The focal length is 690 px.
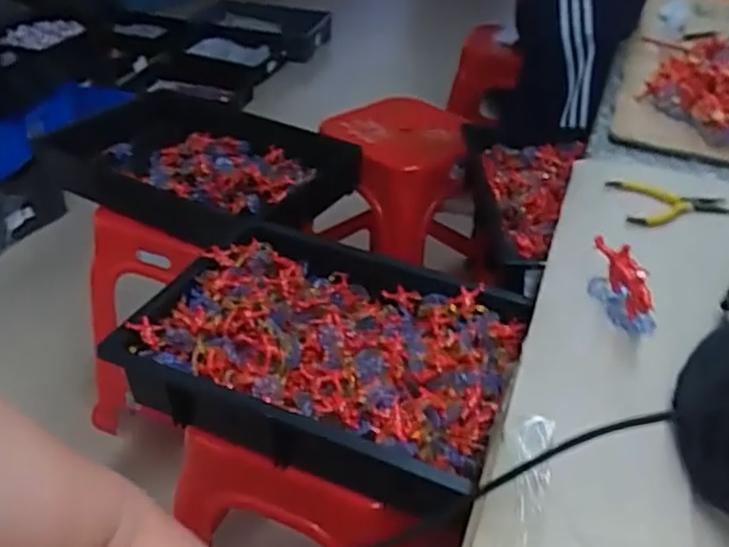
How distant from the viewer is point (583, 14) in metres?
1.20

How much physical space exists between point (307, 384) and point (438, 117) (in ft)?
2.75

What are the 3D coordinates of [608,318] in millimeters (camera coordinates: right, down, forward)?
(198, 37, 562)

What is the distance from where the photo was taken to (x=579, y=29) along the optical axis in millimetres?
1180

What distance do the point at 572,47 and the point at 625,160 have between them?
1.602ft

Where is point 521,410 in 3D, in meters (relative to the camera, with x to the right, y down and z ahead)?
(0.109, 0.095, 0.479)

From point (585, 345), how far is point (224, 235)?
1.982ft

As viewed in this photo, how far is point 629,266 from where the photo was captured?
1.796 ft

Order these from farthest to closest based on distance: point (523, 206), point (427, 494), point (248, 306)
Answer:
point (523, 206), point (248, 306), point (427, 494)

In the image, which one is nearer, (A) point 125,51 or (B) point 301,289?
(B) point 301,289

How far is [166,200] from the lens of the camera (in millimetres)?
1063

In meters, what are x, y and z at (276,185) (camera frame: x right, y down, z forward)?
(-0.144, -0.144, 1.141)

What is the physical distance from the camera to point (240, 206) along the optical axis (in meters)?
1.13

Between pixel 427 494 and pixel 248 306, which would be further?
pixel 248 306

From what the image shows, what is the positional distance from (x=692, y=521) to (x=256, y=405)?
41.2cm

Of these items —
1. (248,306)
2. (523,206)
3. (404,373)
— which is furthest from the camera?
(523,206)

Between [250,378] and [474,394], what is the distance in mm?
242

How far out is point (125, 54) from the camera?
264.3cm

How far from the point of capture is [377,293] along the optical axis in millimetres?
905

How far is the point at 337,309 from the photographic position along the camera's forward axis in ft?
2.78

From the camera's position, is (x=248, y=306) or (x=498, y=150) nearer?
(x=248, y=306)

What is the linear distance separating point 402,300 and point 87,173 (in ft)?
1.89

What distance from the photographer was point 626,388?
0.50 meters
